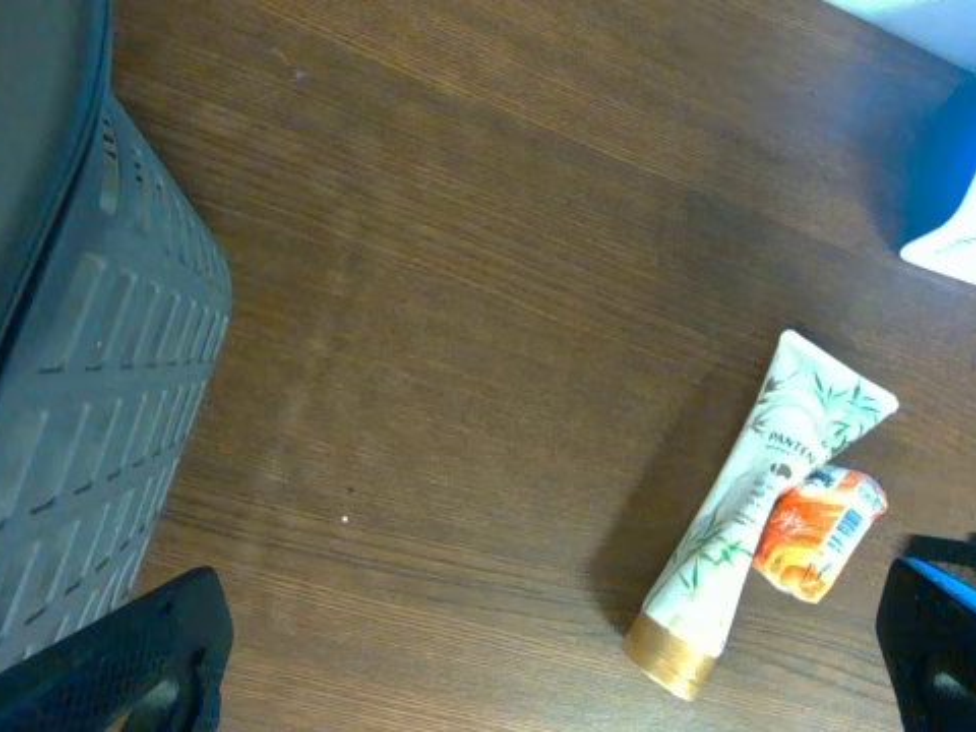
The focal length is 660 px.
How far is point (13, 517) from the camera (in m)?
0.148
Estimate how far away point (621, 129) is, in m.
0.395
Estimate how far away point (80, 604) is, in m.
0.219
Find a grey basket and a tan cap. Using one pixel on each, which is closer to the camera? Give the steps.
Grey basket: at (57, 464), depth ≈ 16.3 cm
Tan cap: at (663, 653), depth ≈ 35.4 cm
Compare the depths: 16.3 < 35.4
Closer to the camera: grey basket
